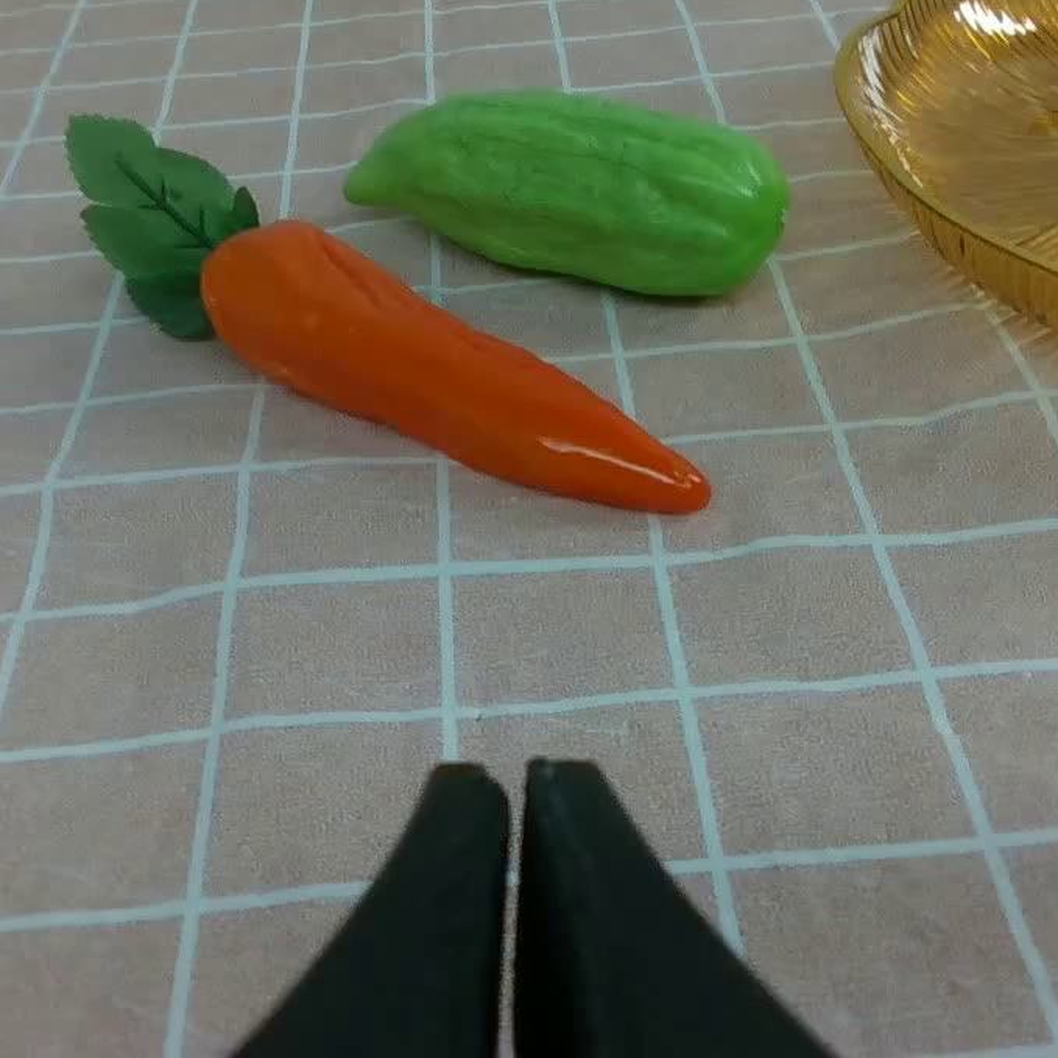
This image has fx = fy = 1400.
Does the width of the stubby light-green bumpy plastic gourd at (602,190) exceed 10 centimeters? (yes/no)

no

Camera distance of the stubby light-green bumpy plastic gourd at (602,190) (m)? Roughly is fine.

Close to 0.36 meters.

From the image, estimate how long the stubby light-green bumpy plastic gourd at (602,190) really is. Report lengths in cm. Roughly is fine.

Probably 12 centimeters.

